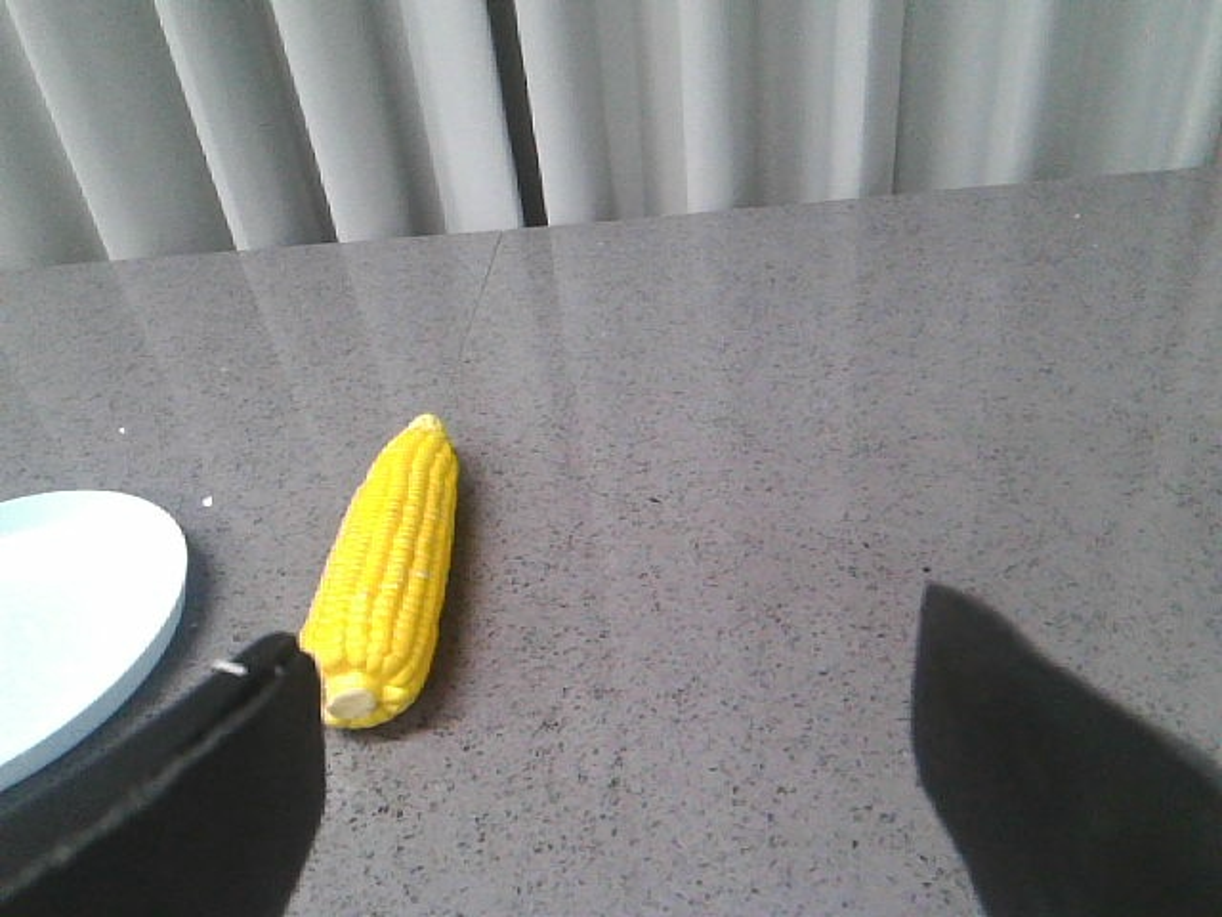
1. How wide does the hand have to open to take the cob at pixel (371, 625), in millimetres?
Approximately 48 mm
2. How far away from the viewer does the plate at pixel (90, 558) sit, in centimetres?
Approximately 45.0 cm
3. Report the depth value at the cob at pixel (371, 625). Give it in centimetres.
Approximately 34.0 cm
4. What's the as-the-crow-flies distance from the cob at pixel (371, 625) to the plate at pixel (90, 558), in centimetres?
Approximately 19.5 cm
